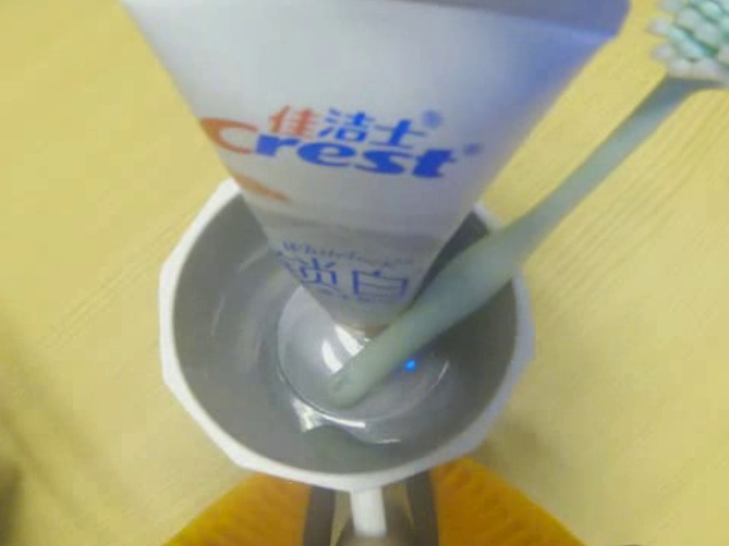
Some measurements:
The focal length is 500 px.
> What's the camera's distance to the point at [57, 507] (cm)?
About 18.4cm from the camera.
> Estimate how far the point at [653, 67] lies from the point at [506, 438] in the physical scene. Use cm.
approx 25.0cm
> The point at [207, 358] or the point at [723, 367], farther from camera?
That would be the point at [723, 367].
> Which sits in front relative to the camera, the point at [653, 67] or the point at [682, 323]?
The point at [682, 323] is closer to the camera.
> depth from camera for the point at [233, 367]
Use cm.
12.6cm from the camera.
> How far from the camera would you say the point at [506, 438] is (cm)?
The depth is 18.6cm.
